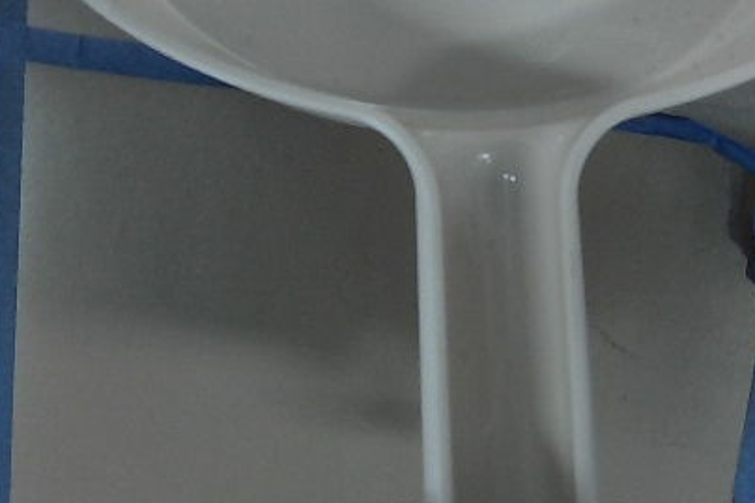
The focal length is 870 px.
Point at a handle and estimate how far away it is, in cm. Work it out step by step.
Position in the image: (507, 427)
Opposite edges: (423, 419), (590, 413)
Size in pixels = √((590 - 423)² + (419 - 413)²) = 167 px
True size ≈ 3.0 cm
Distance = focal length × true size / size in pixels = 870 × 3.0 / 167 = 15.6 cm
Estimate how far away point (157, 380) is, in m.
0.266
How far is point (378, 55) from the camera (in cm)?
22.1
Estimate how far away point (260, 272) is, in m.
0.261
